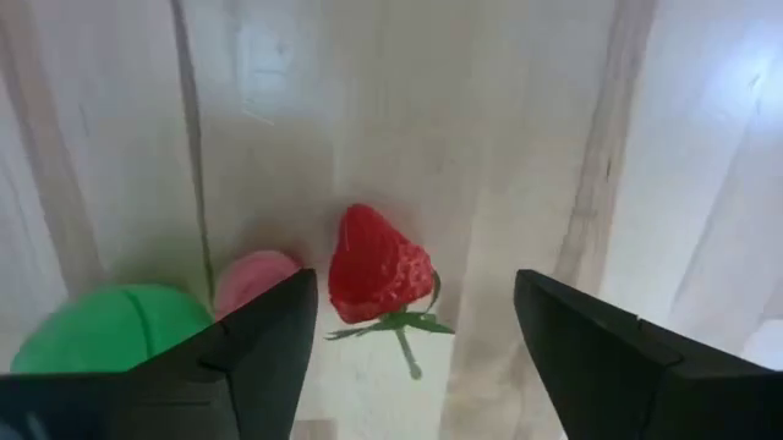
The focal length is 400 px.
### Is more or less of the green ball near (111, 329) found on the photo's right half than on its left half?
less

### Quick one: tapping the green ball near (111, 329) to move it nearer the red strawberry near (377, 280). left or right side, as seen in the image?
left

